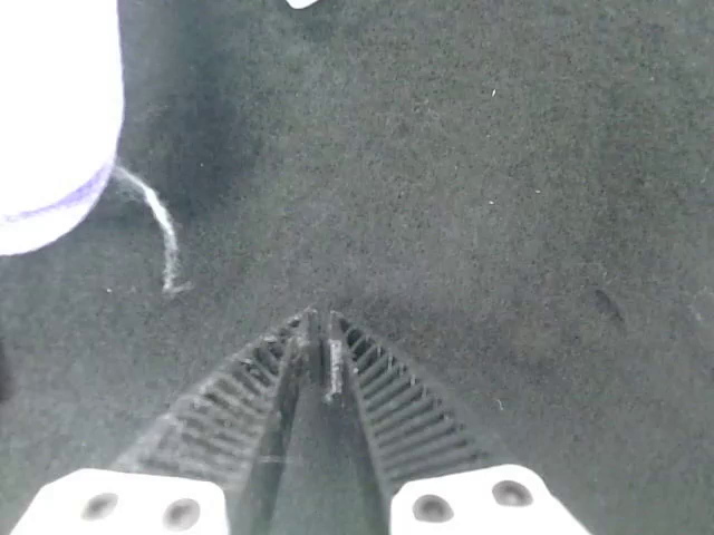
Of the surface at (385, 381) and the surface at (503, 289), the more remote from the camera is the surface at (503, 289).
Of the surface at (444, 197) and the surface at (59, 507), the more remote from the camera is the surface at (444, 197).
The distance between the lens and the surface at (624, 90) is 16.7 centimetres.
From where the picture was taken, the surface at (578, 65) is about 16.7 centimetres away.
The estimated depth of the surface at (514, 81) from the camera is 16.4 centimetres.
